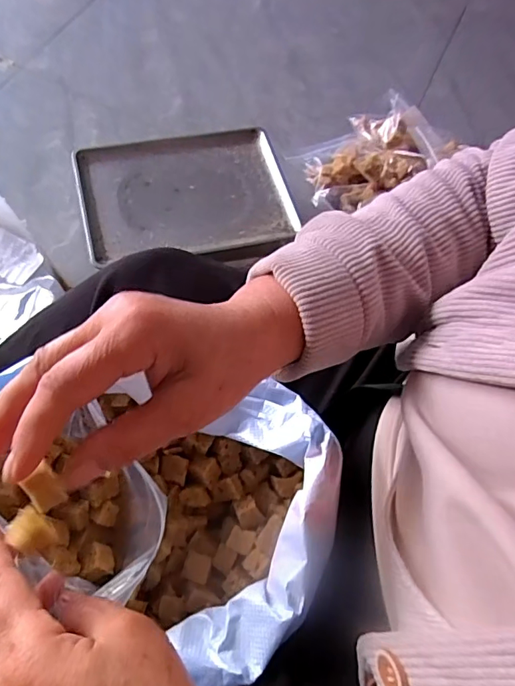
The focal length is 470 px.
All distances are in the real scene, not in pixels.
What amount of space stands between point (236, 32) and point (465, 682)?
1307 mm

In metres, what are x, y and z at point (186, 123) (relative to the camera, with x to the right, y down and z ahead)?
(-0.161, -0.471, 1.010)

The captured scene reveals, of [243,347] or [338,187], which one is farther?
[338,187]

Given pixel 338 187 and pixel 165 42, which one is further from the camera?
pixel 165 42

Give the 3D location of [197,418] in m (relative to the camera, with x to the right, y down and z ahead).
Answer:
(-0.029, 0.035, 0.213)

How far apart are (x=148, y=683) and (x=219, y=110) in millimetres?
1079

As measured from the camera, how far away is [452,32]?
4.488ft

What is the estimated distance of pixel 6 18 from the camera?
1.120 m

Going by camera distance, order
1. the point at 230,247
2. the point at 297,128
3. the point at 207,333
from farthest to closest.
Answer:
the point at 297,128
the point at 230,247
the point at 207,333

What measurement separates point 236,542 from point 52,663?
211 millimetres

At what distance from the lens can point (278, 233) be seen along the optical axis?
768 millimetres

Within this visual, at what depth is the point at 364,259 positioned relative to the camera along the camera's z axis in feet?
0.888

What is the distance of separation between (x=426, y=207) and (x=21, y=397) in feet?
0.836

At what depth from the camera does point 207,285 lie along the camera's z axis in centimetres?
46.6

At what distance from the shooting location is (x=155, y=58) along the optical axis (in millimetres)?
1066

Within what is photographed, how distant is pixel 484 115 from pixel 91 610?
1428mm

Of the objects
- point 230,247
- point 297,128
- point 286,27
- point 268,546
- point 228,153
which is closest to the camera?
point 268,546

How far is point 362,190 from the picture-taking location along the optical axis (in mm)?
920

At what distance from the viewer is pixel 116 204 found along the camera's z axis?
74.2 cm

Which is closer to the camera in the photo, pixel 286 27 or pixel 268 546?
pixel 268 546

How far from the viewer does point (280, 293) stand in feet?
0.841

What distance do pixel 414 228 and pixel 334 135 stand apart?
0.847 m

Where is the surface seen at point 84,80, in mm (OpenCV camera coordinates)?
(-382, -572, 995)
